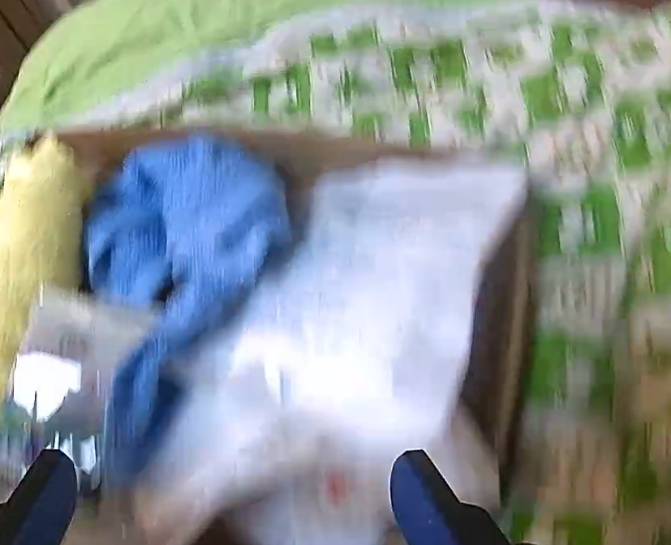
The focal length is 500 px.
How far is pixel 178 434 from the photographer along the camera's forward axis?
0.515ft

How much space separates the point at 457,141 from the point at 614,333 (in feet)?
0.330

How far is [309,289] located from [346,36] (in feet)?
0.544

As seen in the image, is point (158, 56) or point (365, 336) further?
point (158, 56)

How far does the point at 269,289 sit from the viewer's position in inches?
6.54

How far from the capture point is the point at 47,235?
190mm

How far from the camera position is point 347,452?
0.138 m

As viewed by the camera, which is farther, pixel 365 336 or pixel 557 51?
pixel 557 51

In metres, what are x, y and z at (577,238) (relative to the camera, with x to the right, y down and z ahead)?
(0.104, -0.016, 0.197)

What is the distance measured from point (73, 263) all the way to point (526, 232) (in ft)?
0.620

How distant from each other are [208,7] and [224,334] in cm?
23.3

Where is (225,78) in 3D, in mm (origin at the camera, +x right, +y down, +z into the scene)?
(-59, -115, 274)

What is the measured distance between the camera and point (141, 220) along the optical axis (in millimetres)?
194

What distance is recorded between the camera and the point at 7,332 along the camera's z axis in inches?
6.96

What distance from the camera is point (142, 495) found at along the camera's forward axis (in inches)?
5.94

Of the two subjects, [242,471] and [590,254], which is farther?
[590,254]

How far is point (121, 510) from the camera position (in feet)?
0.494

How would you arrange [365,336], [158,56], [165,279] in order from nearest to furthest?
[365,336] → [165,279] → [158,56]

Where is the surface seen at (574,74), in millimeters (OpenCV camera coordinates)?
(106, -85, 187)

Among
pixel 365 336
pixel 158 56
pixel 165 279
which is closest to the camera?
pixel 365 336

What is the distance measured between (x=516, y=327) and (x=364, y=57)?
0.542 ft

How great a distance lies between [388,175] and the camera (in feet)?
0.630

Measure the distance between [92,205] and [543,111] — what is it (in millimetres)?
206
